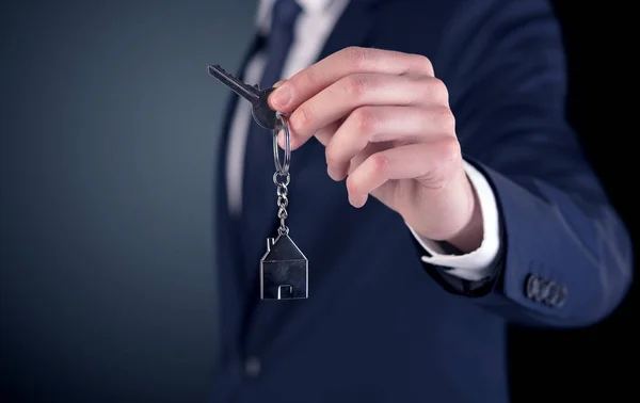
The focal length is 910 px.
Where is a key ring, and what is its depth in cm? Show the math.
Pixel: (287, 145)
Edges: (281, 113), (282, 174)
Span in the image = √((282 − 281)² + (174 − 113)²) = 61 px
Real span ≈ 3.4 cm
Depth = focal length × real span ÷ span in the image = 910 × 3.4 ÷ 61 = 50.7 cm
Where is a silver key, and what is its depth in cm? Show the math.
Pixel: (250, 96)
Edges: (211, 65), (276, 123)
Span in the image = √((276 − 211)² + (123 − 65)²) = 87 px
Real span ≈ 4.8 cm
Depth = focal length × real span ÷ span in the image = 910 × 4.8 ÷ 87 = 50.2 cm
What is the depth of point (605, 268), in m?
0.686
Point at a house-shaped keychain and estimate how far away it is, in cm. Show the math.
Pixel: (283, 271)
Edges: (281, 235), (286, 299)
Span in the image = √((286 − 281)² + (299 − 235)²) = 64 px
Real span ≈ 3.7 cm
Depth = focal length × real span ÷ span in the image = 910 × 3.7 ÷ 64 = 52.6 cm
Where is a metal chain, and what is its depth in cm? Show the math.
Pixel: (282, 172)
Edges: (282, 114), (283, 235)
Span in the image = √((283 − 282)² + (235 − 114)²) = 121 px
Real span ≈ 7.2 cm
Depth = focal length × real span ÷ span in the image = 910 × 7.2 ÷ 121 = 54.1 cm
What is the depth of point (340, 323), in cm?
73.6
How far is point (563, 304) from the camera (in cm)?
63.5
